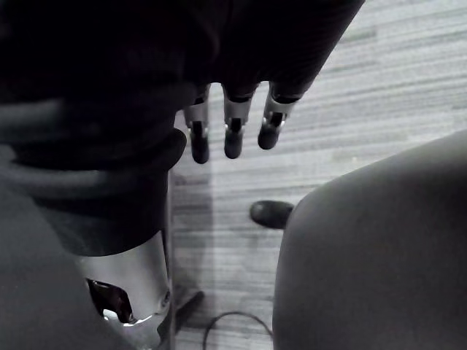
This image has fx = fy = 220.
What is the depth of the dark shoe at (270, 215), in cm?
55.0
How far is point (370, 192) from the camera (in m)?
0.11
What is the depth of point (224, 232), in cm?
59.1
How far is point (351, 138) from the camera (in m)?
0.52
